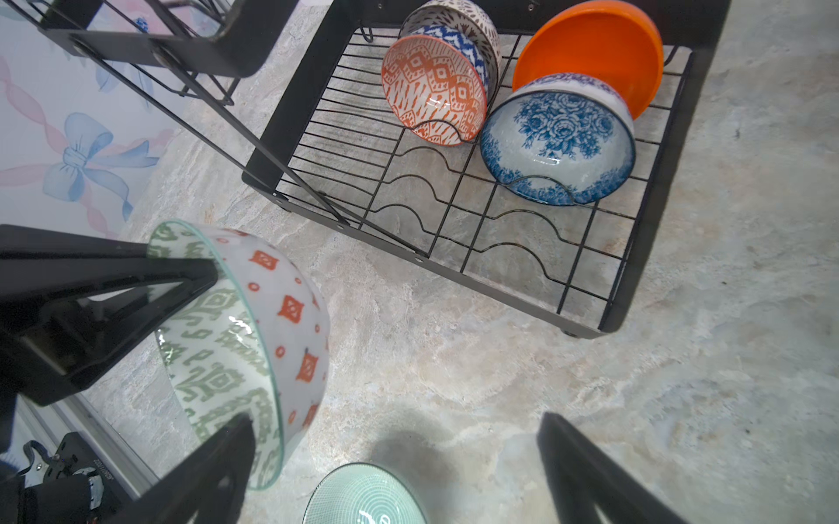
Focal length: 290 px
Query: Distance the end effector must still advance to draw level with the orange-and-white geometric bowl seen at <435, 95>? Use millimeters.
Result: around 330 millimeters
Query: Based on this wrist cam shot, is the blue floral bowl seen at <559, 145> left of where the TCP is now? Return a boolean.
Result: false
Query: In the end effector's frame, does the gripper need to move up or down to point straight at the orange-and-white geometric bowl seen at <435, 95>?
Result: up
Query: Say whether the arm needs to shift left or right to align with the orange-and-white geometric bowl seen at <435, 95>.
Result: right
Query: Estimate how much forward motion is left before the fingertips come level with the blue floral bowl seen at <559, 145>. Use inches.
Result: around 9.2 inches
